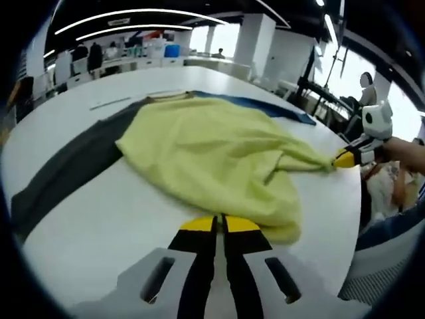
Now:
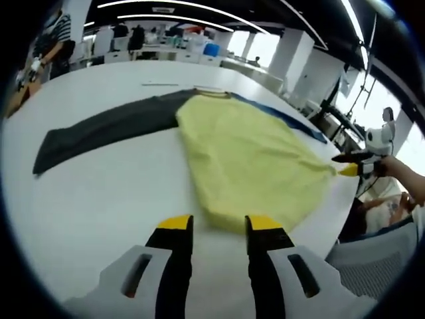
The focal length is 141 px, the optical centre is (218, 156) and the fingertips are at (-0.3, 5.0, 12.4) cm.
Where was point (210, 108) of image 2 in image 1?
[164, 116]
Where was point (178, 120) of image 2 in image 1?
[120, 147]
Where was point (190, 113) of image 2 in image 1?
[138, 129]
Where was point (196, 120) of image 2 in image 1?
[146, 136]
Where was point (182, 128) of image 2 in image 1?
[126, 154]
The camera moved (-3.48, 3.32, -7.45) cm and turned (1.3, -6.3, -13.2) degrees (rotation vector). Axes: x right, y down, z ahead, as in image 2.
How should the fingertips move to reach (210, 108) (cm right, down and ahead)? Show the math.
Match in image 1: (164, 116)
Lens distortion: too large to triangulate
Estimated depth: about 32.1 cm
Right of the camera: about -1.8 cm
Down from the camera: about -11.3 cm
Offset = (right, down, depth) - fingertips = (-1.8, -11.3, 32.1) - (-0.3, 5.0, 12.4) = (-1.5, -16.3, 19.7) cm
Would closing now pinch that exact spot? no
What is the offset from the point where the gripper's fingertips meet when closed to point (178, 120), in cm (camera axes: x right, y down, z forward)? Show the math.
Match in image 1: (120, 147)
Lens distortion: too large to triangulate
Estimated depth: about 24.4 cm
Right of the camera: about -7.2 cm
Down from the camera: about -6.5 cm
Offset = (right, down, depth) - fingertips = (-7.2, -6.5, 24.4) - (-0.3, 5.0, 12.4) = (-6.9, -11.5, 12.0) cm
Would closing now pinch that exact spot? no
